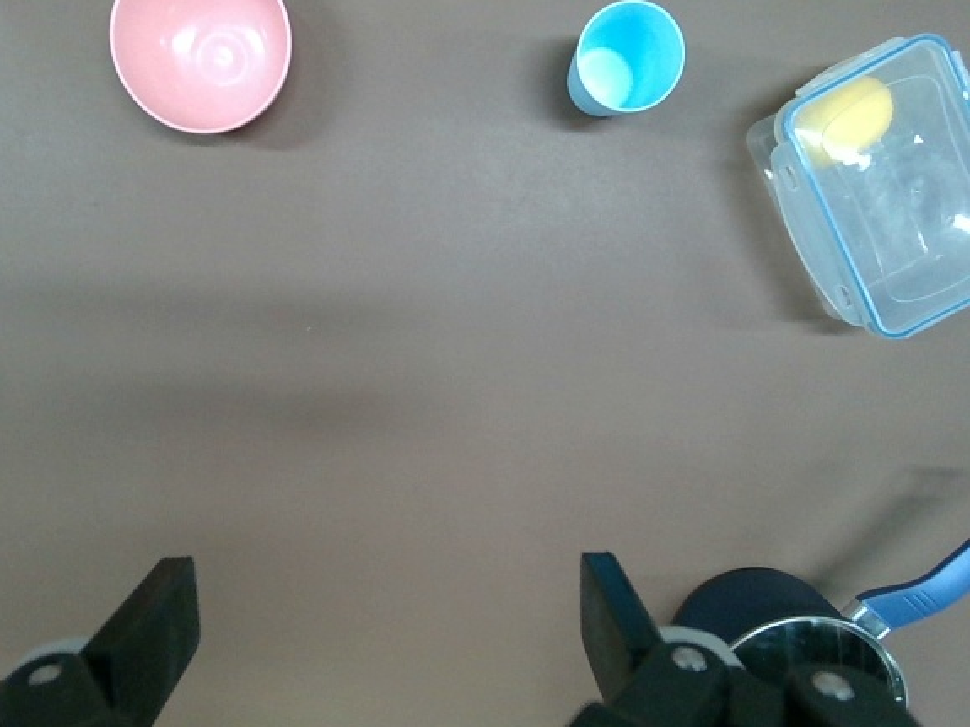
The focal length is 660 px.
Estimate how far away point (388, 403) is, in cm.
57.4
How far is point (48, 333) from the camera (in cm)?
56.4
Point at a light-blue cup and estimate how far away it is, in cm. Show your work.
Pixel: (626, 64)
Edges: (625, 0), (625, 113)
Apparent size = 113 - 0 = 113 px
True size ~ 8.7 cm
Distance from the camera = focal length * true size / apparent size = 660 * 8.7 / 113 = 50.8 cm
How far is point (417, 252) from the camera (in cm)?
55.5
